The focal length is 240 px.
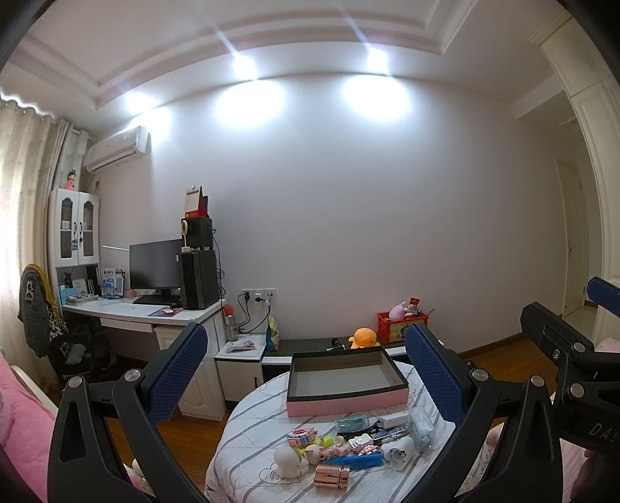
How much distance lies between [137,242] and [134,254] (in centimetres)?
22.4

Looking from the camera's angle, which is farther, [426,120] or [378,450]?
[426,120]

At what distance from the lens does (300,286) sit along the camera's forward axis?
1.678 meters

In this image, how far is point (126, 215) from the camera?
67.62 inches

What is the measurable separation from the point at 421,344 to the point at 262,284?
5.374ft

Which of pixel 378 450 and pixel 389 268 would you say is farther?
pixel 389 268

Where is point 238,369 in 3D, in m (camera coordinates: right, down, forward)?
(-0.401, 0.707, 1.309)

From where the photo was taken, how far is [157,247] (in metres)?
1.539

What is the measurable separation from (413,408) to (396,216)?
1.464 meters

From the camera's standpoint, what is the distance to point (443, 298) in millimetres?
1659

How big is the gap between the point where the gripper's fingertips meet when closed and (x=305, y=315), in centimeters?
160.1

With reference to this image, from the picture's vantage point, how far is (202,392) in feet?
3.847

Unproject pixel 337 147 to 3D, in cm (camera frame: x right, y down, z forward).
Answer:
(24.9, -81.0, 165.8)

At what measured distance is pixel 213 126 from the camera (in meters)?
1.679

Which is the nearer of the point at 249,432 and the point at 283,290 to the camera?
the point at 249,432

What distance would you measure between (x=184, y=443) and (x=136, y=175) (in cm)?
216.2

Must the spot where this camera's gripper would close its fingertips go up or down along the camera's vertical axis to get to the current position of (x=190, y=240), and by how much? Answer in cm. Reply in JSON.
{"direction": "up", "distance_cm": 12.8}

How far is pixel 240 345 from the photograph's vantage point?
1455mm

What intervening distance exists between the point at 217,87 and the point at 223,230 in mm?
1350

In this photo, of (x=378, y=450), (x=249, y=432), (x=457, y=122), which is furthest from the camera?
(x=457, y=122)

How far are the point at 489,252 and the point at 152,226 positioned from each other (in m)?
2.918

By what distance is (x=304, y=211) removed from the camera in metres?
1.670

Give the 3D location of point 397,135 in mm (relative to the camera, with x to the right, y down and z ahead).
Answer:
(748, -958, 1644)

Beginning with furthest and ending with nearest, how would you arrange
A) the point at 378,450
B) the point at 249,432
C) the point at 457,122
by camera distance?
the point at 457,122 → the point at 249,432 → the point at 378,450

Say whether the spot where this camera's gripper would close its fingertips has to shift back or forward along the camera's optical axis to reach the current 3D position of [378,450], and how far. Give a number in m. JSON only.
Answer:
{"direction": "forward", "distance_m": 0.179}

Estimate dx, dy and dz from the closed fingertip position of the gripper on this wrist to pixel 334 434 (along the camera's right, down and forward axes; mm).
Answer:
(61, 326, 247)

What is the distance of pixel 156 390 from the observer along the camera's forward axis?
0.064 m
